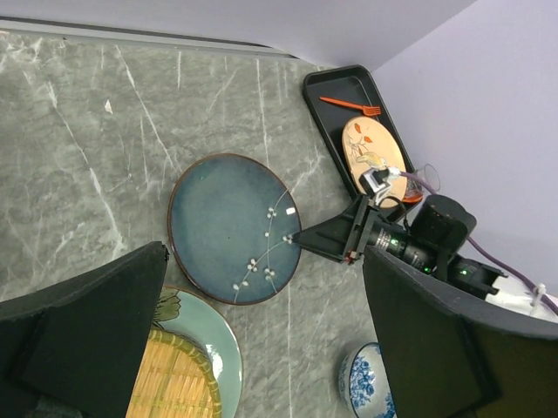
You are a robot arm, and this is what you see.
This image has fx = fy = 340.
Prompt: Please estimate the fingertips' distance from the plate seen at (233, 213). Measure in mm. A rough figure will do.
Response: 347 millimeters

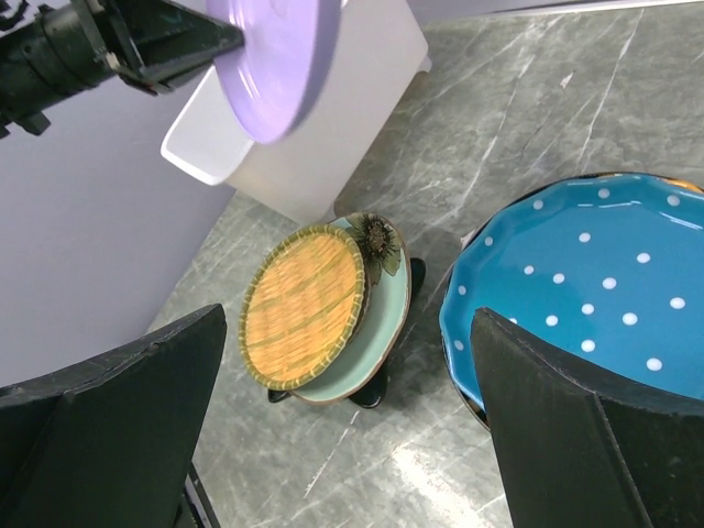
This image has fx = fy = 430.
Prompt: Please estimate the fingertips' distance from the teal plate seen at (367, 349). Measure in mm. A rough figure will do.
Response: 248 millimeters

